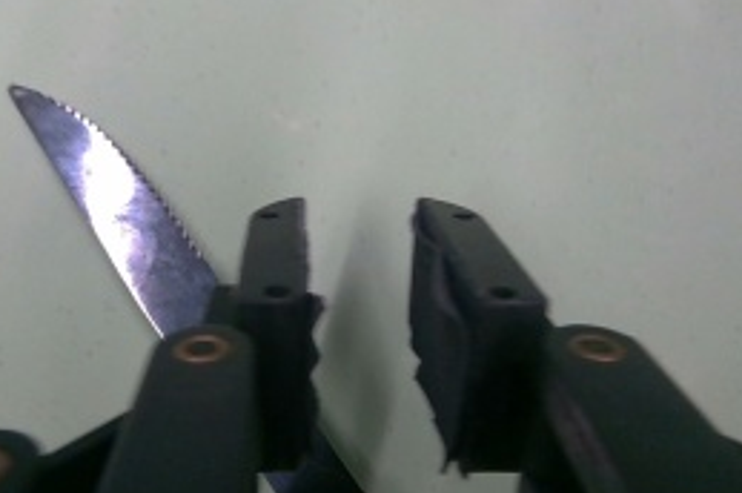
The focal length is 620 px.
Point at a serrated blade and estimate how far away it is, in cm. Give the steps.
Pixel: (150, 250)
Endpoints: (86, 218), (144, 177)
Size in pixels = sqrt((144 - 86)^2 + (218 - 177)^2) = 71 px
True size: about 1.5 cm
Depth = focal length * true size / size in pixels = 620 * 1.5 / 71 = 13.1 cm
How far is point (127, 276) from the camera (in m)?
0.125
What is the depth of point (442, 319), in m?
0.090
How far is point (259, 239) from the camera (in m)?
0.090
